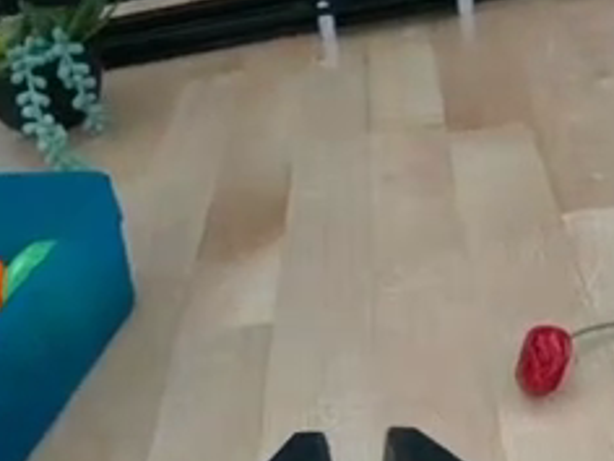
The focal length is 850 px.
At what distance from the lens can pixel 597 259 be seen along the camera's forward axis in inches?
15.30

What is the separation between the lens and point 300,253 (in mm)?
437

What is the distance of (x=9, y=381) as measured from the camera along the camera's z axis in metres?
0.327

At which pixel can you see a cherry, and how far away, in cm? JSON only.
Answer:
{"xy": [547, 358], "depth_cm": 31.8}

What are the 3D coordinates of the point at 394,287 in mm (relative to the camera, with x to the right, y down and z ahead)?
(41, 28, 398)

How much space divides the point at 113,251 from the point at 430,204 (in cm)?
16.8

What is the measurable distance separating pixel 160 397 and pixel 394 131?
0.797 ft

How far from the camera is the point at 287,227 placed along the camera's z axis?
1.512 ft

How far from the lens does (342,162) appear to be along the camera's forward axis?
511 mm

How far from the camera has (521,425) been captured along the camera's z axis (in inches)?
12.33

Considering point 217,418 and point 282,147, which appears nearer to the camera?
point 217,418

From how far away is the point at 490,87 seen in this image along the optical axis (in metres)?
0.555

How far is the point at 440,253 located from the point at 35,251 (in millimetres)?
193

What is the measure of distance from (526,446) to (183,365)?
158mm

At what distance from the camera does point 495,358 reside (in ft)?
1.136

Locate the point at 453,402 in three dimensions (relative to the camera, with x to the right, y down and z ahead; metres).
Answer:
(0.058, 0.068, 0.330)

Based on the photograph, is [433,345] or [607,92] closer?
[433,345]

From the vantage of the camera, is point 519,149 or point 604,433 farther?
point 519,149
